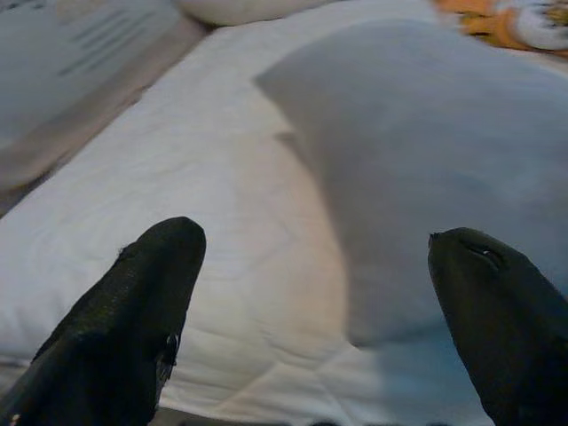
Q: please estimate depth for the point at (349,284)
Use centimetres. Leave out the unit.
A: 22.7
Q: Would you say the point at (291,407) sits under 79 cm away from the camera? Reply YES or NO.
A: YES
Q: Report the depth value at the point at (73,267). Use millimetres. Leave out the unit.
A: 456
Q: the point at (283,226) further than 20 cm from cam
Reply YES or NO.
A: YES
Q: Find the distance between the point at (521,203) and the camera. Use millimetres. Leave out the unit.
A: 203
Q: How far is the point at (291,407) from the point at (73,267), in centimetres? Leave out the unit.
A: 32.5
